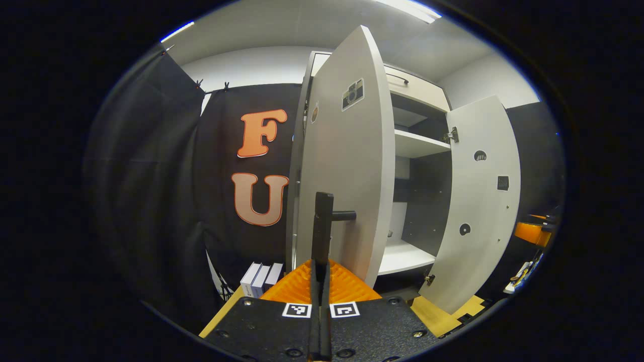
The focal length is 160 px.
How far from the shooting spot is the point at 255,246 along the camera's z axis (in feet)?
2.75

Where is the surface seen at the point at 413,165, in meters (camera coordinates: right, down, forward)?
(0.432, -0.091, 0.653)

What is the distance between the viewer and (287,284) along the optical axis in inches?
3.38

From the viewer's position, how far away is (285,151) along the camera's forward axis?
0.85 m

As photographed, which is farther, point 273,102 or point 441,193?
point 273,102

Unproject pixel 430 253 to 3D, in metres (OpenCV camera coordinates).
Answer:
(0.424, 0.309, 0.458)

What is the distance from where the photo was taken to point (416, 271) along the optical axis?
49.1 cm

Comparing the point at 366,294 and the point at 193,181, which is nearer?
the point at 366,294

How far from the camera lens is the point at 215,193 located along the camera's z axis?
0.79m

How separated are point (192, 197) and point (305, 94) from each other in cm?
90.1

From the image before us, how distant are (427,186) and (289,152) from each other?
2.312ft

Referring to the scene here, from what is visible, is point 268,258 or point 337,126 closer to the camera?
point 337,126

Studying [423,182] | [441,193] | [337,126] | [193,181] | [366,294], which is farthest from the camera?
[193,181]

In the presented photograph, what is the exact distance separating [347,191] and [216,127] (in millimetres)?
1006

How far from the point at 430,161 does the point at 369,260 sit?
0.62 metres

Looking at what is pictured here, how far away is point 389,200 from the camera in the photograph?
0.336 ft

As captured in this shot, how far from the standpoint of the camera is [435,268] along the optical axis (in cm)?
39.0

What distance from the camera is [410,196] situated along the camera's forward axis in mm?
664

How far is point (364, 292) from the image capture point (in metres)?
0.07

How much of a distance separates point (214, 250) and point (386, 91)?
116.6 cm

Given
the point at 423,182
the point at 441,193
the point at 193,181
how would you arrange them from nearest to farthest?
the point at 441,193, the point at 423,182, the point at 193,181

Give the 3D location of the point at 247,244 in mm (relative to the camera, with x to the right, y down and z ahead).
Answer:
(-439, 416, 832)

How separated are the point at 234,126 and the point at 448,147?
105.3cm
